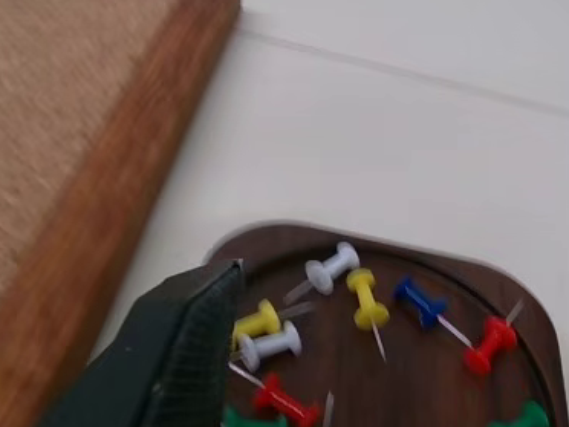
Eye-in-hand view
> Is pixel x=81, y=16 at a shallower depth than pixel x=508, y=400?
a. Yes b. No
b. No
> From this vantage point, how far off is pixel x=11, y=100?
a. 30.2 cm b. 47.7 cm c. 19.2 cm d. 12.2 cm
c. 19.2 cm
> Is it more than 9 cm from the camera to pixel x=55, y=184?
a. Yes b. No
a. Yes
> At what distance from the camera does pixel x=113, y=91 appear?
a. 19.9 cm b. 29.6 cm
a. 19.9 cm
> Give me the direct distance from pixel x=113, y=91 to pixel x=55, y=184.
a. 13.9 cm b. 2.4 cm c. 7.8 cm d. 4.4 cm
d. 4.4 cm
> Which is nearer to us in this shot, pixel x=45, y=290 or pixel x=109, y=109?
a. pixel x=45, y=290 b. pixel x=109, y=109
a. pixel x=45, y=290
